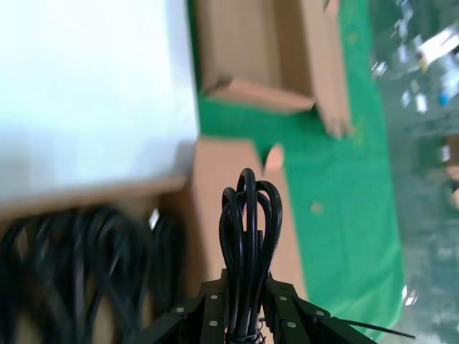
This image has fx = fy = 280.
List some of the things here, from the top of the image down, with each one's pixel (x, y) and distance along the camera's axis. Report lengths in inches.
- cardboard box: [285, 56], 18.4 in
- white board: [93, 92], 10.3 in
- cardboard box: [219, 163], 12.8 in

